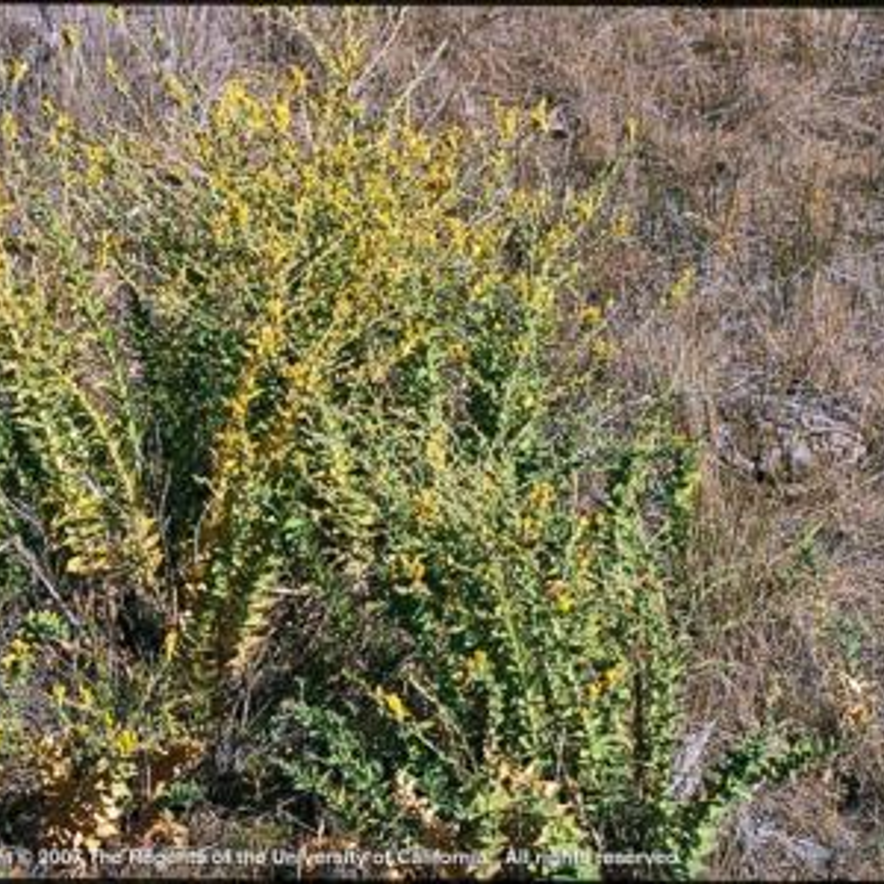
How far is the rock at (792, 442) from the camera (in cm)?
427.3
